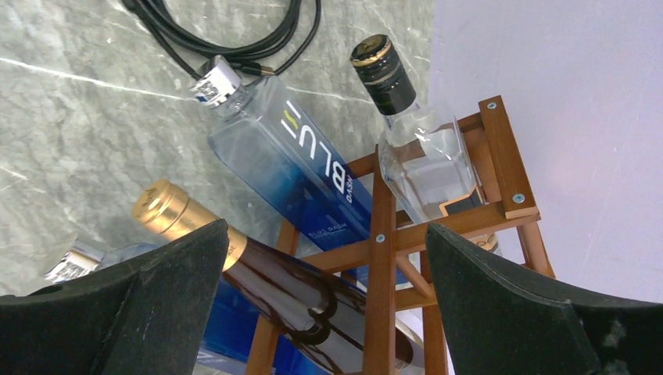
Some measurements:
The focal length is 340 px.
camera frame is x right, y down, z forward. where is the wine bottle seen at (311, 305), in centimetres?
-1.9, 8.9, 25.2

